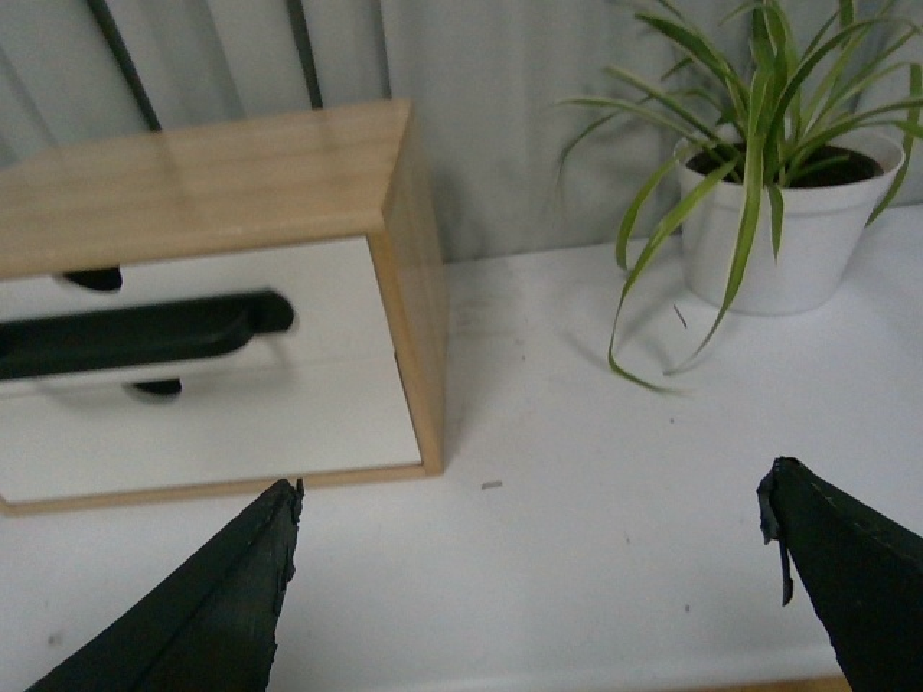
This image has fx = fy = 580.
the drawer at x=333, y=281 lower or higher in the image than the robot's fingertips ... higher
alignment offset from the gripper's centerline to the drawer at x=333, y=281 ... left 8.0 cm and down 5.6 cm
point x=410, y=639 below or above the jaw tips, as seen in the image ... below
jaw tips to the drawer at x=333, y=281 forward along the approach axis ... 22.0 cm
